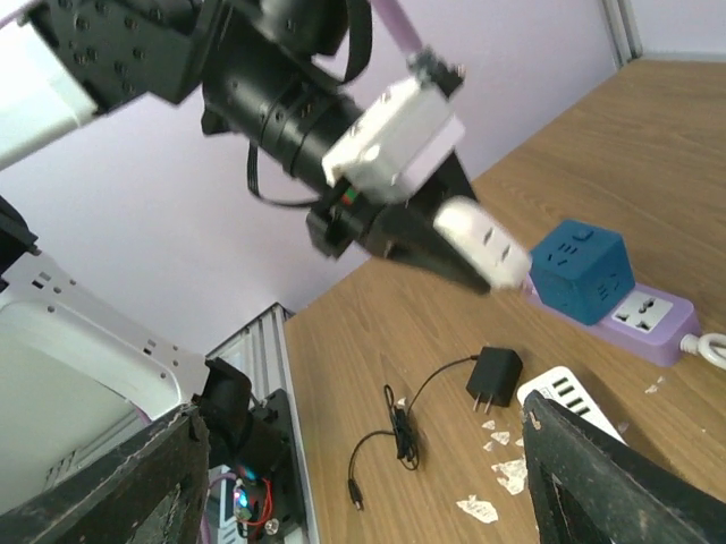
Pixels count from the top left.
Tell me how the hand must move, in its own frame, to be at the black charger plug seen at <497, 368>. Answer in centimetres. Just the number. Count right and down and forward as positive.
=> 12.2, 18.7, 25.6
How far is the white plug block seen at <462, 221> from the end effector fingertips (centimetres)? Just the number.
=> 14.9
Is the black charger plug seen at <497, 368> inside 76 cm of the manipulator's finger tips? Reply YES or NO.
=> YES
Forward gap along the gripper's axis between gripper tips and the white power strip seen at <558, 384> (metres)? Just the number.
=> 0.212
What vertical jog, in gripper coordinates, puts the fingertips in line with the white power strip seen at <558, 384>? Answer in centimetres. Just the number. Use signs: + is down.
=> 16.9
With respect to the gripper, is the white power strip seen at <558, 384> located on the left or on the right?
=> right
